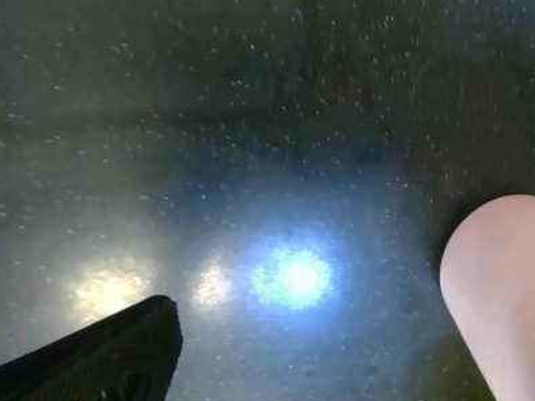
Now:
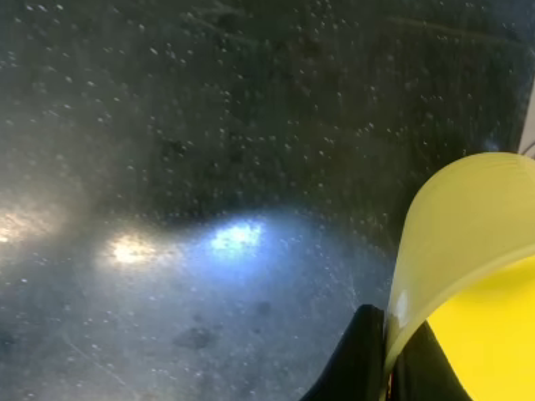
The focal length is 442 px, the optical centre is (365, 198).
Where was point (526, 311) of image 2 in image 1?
out of view
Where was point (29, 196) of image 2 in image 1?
out of view
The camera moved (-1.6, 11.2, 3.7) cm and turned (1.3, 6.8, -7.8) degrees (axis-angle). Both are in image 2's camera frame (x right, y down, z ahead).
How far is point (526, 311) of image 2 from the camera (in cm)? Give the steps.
Match in image 1: out of view, so can't triangulate
Estimated depth: about 15.0 cm
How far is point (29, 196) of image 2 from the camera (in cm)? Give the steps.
Match in image 1: out of view, so can't triangulate
Estimated depth: about 11.1 cm
